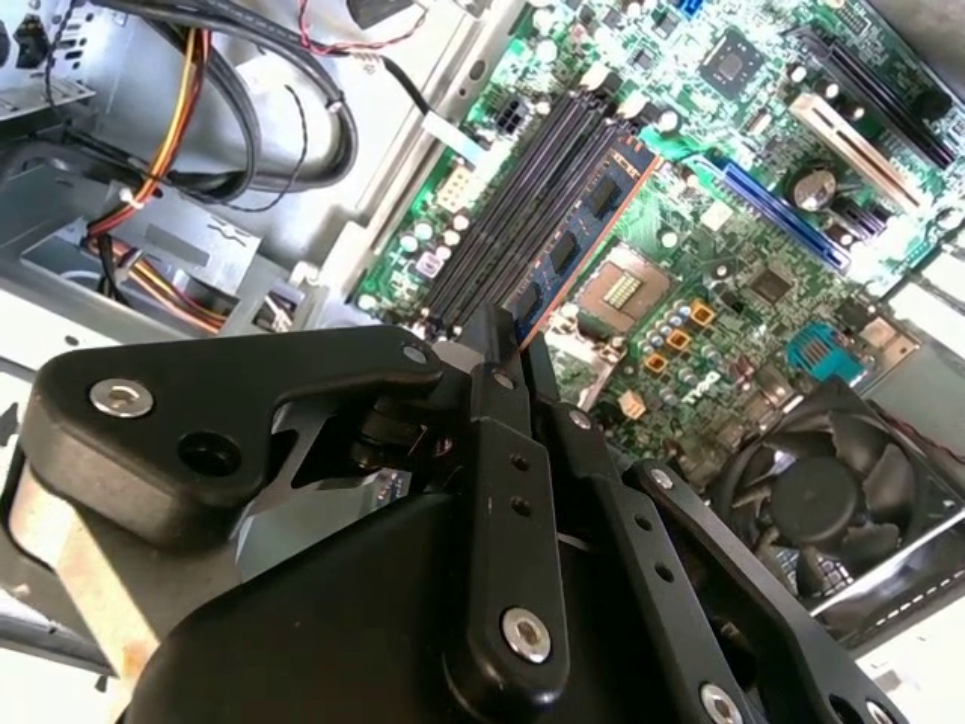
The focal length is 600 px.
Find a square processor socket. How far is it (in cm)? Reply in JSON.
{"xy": [628, 285], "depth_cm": 32.0}
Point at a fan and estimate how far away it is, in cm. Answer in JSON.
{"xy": [825, 486], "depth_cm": 27.3}
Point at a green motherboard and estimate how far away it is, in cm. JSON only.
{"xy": [704, 312], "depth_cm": 32.7}
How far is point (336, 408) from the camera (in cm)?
9.7
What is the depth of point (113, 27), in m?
0.261
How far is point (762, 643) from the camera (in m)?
0.088
